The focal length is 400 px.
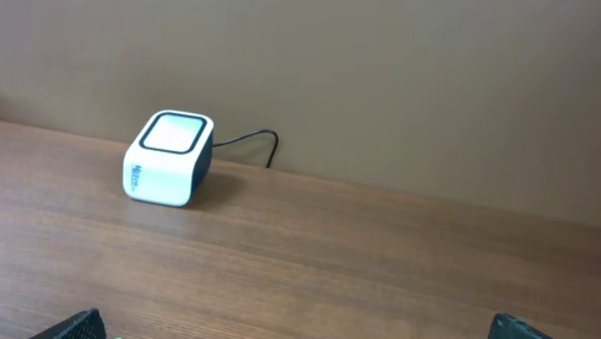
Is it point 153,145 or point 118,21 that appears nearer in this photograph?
point 153,145

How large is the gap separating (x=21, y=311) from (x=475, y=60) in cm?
57.7

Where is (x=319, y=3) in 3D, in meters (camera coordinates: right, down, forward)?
(0.025, -0.224, 0.544)

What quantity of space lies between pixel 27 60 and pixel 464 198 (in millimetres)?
734

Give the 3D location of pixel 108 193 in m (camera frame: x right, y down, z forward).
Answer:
(-0.248, 0.031, 0.508)

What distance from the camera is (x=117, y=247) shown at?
40.9 centimetres

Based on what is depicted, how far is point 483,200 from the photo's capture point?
61.2cm

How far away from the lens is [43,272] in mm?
360

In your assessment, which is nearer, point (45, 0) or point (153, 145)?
point (153, 145)

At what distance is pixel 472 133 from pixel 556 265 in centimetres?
20.5

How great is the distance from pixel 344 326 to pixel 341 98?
341 mm

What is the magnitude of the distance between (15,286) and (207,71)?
381mm

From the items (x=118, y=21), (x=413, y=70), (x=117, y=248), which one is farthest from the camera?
(x=118, y=21)

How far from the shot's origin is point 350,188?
611 mm

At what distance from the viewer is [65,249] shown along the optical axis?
394mm

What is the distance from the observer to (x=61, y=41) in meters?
0.624

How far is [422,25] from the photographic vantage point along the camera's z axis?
534 mm

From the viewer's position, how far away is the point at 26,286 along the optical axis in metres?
0.341

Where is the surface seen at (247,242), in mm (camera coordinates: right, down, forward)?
(-60, 82, 446)

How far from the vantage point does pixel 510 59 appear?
0.533 meters

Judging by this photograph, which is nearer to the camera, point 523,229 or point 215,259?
point 215,259

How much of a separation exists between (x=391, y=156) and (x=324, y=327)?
33.0cm

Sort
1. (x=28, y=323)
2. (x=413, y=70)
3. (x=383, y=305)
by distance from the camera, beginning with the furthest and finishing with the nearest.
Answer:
1. (x=413, y=70)
2. (x=383, y=305)
3. (x=28, y=323)
